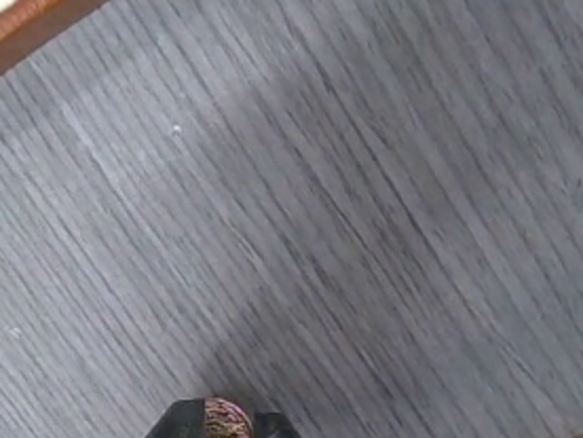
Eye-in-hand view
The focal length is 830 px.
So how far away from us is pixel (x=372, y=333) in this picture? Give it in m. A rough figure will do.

~0.15 m

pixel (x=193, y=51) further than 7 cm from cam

Yep

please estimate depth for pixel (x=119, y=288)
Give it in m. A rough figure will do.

~0.15 m

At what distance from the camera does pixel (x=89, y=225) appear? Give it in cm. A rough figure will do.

~15 cm

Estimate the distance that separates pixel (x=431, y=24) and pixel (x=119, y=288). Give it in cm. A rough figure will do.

~7 cm

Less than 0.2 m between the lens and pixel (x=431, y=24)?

Yep

